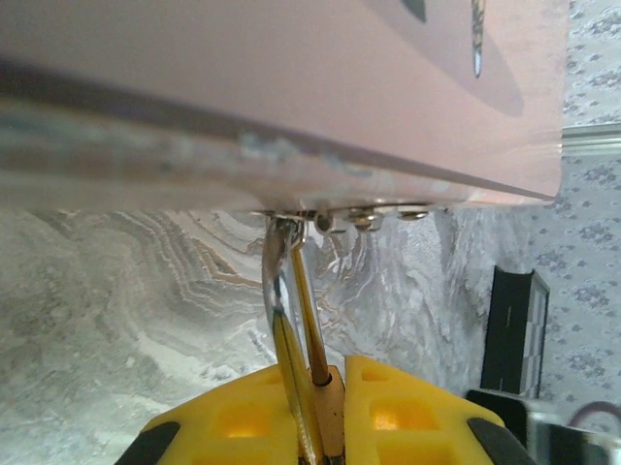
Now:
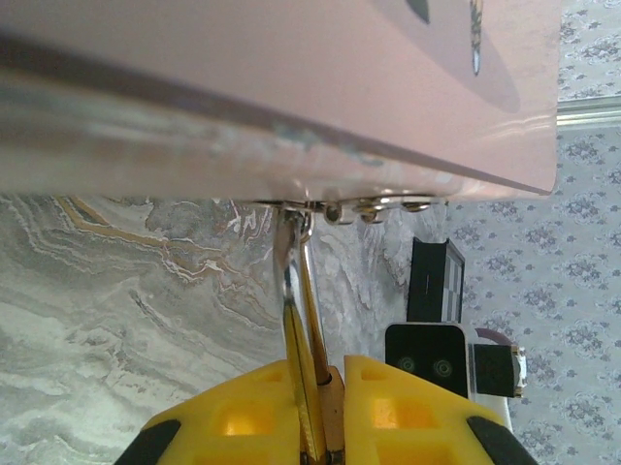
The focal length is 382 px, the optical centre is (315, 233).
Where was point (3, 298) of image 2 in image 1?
[161, 341]
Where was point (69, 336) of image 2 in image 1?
[203, 372]
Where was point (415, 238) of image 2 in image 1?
[496, 267]
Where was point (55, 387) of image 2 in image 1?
hidden
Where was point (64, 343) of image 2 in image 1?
[199, 378]
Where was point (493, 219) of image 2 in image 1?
[583, 245]
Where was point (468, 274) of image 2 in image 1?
[552, 304]
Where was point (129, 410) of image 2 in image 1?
hidden
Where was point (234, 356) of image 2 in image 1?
hidden
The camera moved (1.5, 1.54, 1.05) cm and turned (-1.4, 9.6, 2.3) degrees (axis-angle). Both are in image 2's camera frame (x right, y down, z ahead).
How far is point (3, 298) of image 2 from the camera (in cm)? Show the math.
In image 1: (161, 341)
Lens distortion: small
Without the rotation = (161, 341) rotated by (1.4, -9.6, -2.3) degrees = (87, 348)
Disparity in x = 87 − 3 = 84 px
Pixels from centre = 87 − 315 = -228 px
Depth = (focal length × move right − pixels from centre × move ahead) ÷ disparity = (382 × 1.5 − (-228) × 1.05) ÷ 84 = (573 − (-239.4)) ÷ 84 = 812.4 ÷ 84 = 9.7 cm
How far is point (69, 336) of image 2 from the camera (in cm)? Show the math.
In image 1: (203, 372)
Lens distortion: small
Without the rotation = (203, 372) rotated by (1.4, -9.6, -2.3) degrees = (137, 376)
Disparity in x = 137 − 69 = 68 px
Pixels from centre = 137 − 315 = -178 px
Depth = (focal length × move right − pixels from centre × move ahead) ÷ disparity = (382 × 1.5 − (-178) × 1.05) ÷ 68 = (573 − (-186.9)) ÷ 68 = 759.9 ÷ 68 = 11.2 cm
